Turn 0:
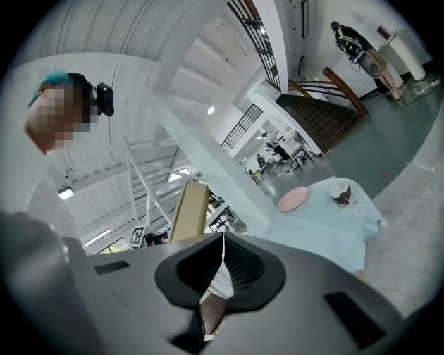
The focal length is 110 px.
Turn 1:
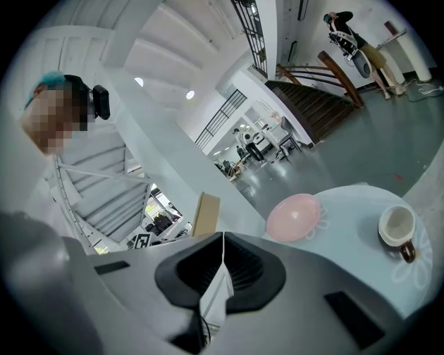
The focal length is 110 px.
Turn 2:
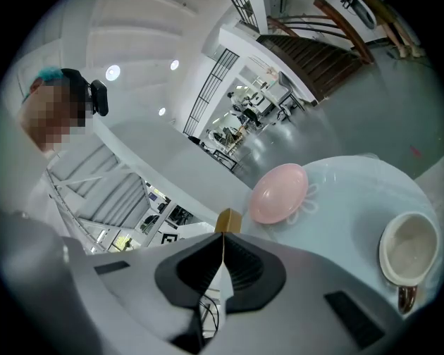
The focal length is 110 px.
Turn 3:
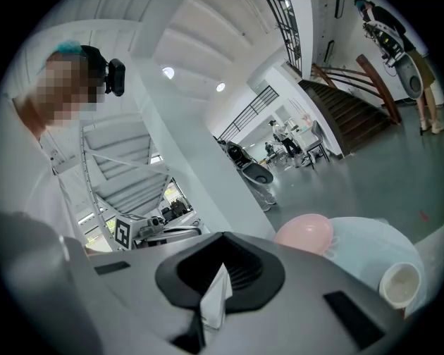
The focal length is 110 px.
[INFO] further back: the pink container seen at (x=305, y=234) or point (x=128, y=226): the pink container seen at (x=305, y=234)
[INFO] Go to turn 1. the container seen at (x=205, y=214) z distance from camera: 20.1 cm
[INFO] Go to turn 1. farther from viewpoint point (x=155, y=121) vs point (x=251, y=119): point (x=251, y=119)
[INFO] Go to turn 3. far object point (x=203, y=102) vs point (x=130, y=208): point (x=203, y=102)
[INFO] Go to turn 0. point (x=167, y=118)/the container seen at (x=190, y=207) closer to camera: the container seen at (x=190, y=207)
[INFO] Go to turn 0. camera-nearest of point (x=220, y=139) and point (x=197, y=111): point (x=197, y=111)
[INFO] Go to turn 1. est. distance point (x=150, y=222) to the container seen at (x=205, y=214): 480.0 cm
